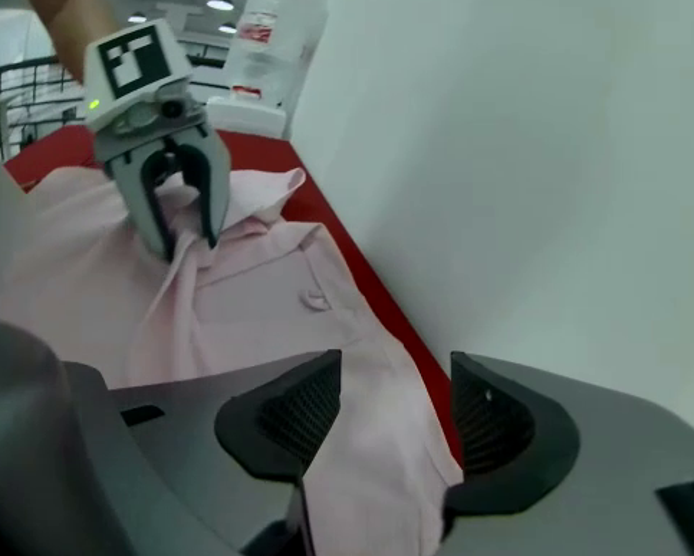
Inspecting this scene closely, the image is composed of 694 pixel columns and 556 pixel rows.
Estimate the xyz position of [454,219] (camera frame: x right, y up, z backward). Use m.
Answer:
(0.106, 0.058, -0.192)

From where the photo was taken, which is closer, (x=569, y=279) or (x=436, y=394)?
(x=569, y=279)

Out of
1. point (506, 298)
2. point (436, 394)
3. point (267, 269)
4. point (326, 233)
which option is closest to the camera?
point (506, 298)

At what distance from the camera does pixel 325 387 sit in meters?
0.092

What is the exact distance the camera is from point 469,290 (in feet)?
0.615

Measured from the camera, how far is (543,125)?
0.100m

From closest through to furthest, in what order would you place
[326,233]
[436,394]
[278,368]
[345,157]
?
[278,368] → [436,394] → [326,233] → [345,157]

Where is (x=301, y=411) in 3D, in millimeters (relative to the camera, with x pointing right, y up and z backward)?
(-18, -48, -74)

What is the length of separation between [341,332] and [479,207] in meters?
0.181

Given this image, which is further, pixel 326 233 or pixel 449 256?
pixel 326 233

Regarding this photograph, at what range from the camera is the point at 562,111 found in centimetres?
8.4

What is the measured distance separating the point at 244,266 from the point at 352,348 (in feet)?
0.483

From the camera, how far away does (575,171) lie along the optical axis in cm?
9.0

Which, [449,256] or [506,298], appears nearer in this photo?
[506,298]

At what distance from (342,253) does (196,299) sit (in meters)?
0.198

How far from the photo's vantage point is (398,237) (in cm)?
26.7

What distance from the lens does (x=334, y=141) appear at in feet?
1.338

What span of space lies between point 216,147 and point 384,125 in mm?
226

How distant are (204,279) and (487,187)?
11.29 inches

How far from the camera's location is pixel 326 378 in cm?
9.4

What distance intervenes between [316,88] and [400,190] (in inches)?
20.52

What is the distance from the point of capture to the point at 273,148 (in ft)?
1.928

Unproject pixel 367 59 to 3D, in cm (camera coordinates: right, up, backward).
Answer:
(1.8, 40.4, -28.7)
